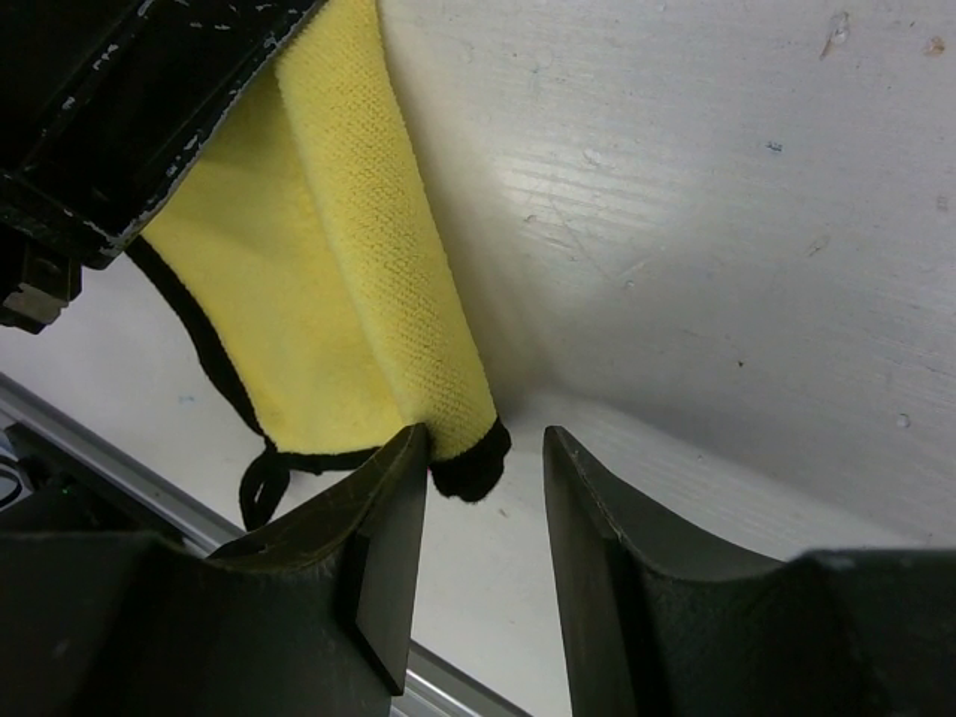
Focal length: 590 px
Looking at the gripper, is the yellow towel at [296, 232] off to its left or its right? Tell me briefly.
Left, I think.
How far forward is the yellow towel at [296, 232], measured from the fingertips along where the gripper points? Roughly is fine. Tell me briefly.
6 cm from the fingertips.
